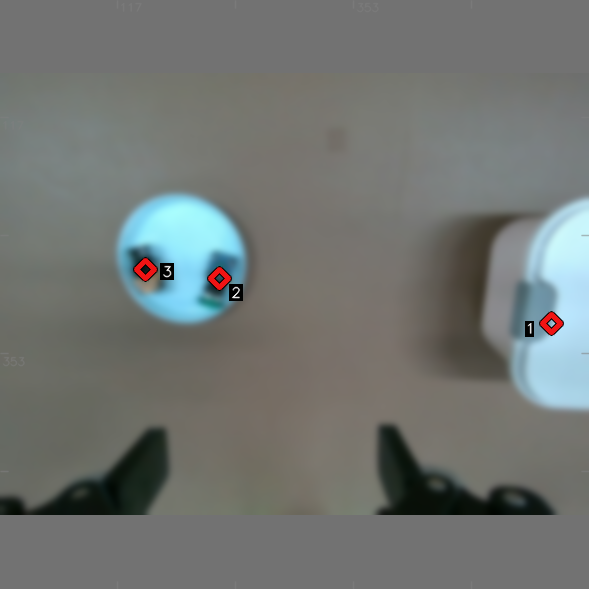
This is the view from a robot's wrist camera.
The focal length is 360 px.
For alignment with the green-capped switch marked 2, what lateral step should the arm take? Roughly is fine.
For the green-capped switch marked 2: 4 in left.
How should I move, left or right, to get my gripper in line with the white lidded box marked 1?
Easy: right.
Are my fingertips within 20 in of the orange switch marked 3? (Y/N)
Y.
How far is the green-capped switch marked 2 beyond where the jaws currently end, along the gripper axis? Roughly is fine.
14 in forward.
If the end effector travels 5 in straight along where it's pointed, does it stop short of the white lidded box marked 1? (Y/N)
Y.
